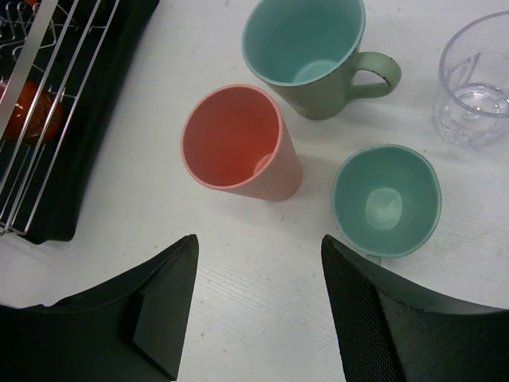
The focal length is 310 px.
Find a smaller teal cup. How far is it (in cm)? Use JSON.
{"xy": [386, 199], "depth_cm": 30.9}
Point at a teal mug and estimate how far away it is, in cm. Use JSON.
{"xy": [306, 48], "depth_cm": 33.6}
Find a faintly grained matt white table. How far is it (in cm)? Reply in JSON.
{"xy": [254, 302], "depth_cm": 34.1}
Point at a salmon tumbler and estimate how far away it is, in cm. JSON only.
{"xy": [238, 143], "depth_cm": 31.9}
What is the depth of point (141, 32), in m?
0.480
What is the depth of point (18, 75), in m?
0.334
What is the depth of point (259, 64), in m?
0.291
